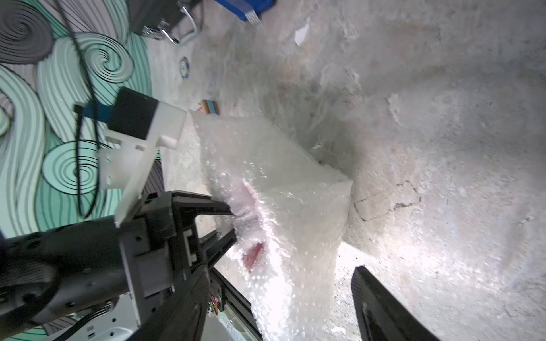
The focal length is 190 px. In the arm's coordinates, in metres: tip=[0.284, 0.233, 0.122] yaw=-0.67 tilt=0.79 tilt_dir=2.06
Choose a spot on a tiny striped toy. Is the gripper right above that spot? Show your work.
Tiny striped toy: pixel (210, 107)
Spot straight below the gripper: (364, 209)
Offset right in the image ≈ -0.261 m
Offset up in the image ≈ 0.106 m
Image right, in the arm's axes = (cos(yaw), sin(yaw)) = (cos(-0.67), sin(-0.67)) = (0.784, -0.621)
Image up, in the arm's axes = (-sin(yaw), cos(yaw)) = (0.621, 0.784)
Move = offset right * image right + offset up * image up = -0.261 * (0.784, -0.621) + 0.106 * (0.621, 0.784) = (-0.139, 0.245) m
Goal = tip + move = (0.284, 0.233) + (-0.139, 0.245) = (0.145, 0.478) m
Length of the move = sqrt((-0.139)^2 + 0.245^2) = 0.282 m
Lined up (within 0.02 m)? 0.282 >= 0.02, so no
